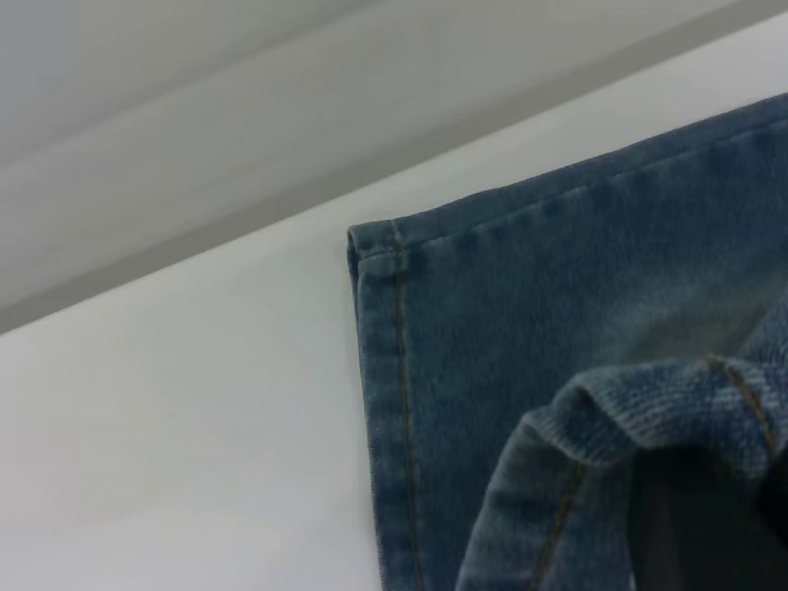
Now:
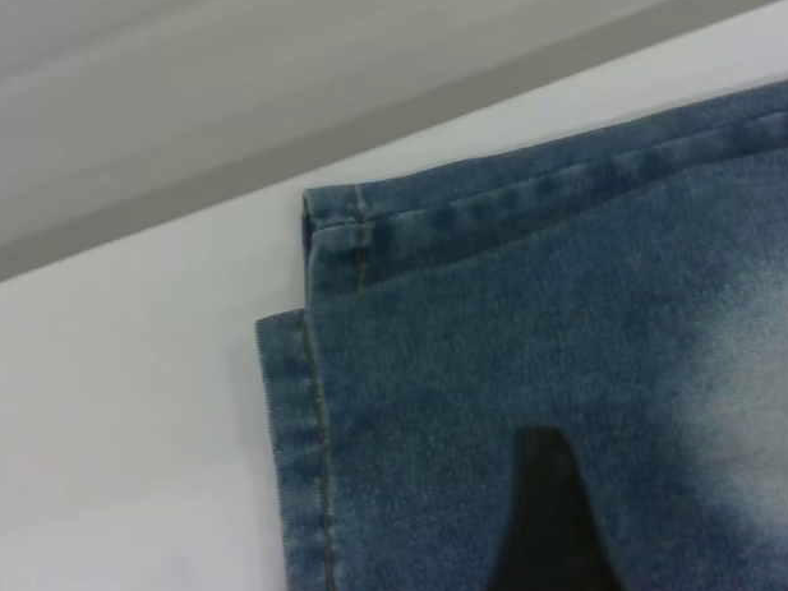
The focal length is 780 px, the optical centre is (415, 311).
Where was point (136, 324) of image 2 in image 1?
[215, 349]
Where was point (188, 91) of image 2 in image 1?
[244, 153]
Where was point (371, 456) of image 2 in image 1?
[421, 444]
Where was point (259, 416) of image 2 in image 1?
[324, 418]
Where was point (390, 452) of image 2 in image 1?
[437, 440]
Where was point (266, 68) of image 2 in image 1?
[308, 128]
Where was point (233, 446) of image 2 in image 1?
[304, 444]
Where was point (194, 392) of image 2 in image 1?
[268, 402]
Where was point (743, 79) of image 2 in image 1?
[717, 105]
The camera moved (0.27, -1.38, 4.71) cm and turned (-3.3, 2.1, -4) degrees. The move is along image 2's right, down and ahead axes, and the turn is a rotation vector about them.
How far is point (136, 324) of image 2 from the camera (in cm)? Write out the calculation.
Same point in image 1: (215, 349)
Lens distortion: small
Without the rotation = (215, 349) rotated by (3.3, -2.1, 4) degrees = (184, 289)
Shift in x = 184 − 136 = 48 px
Pixels from centre = 184 − 415 = -231 px
Depth = (focal length × move right − pixels from centre × move ahead) / shift = (780 × 0.27 − (-231) × 4.71) / 48 = (210.6 − (-1088.01)) / 48 = 1298.61 / 48 = 27.1 cm
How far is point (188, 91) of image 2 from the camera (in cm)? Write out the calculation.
Same point in image 1: (244, 153)
Lens distortion: small
Without the rotation = (244, 153) rotated by (3.3, -2.1, 4) degrees = (225, 91)
Shift in x = 225 − 188 = 37 px
Pixels from centre = 225 − 415 = -190 px
Depth = (focal length × move right − pixels from centre × move ahead) / shift = (780 × 0.27 − (-190) × 4.71) / 37 = (210.6 − (-894.9)) / 37 = 1105.5 / 37 = 29.9 cm
